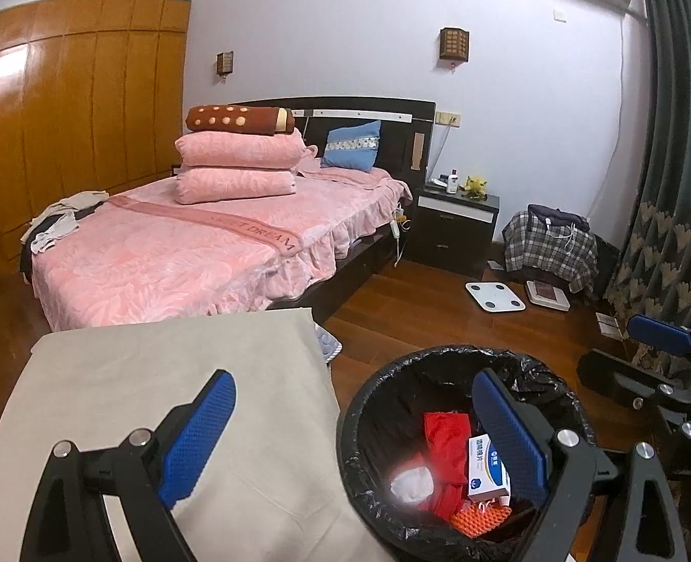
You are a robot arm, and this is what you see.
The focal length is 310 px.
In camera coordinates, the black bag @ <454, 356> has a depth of 45.3 cm.
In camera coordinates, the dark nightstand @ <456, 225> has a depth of 173.6 cm.
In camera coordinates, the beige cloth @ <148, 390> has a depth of 36.7 cm.
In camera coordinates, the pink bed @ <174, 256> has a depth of 86.0 cm.
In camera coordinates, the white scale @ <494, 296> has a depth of 161.8 cm.
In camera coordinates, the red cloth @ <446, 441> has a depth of 41.8 cm.
